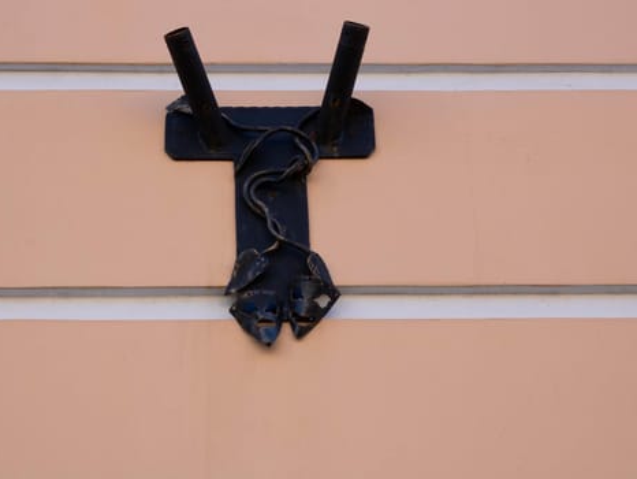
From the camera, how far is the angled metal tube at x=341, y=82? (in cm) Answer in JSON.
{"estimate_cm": 190.3}

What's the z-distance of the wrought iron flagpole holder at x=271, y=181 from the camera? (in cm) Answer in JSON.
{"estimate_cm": 193.7}

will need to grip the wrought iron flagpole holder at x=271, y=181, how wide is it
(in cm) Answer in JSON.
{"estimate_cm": 25.5}

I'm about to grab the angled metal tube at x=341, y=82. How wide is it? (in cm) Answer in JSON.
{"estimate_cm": 3.1}

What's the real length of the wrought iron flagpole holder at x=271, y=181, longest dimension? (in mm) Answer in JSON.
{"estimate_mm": 400}

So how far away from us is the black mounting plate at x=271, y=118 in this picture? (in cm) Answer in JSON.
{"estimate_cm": 197.8}

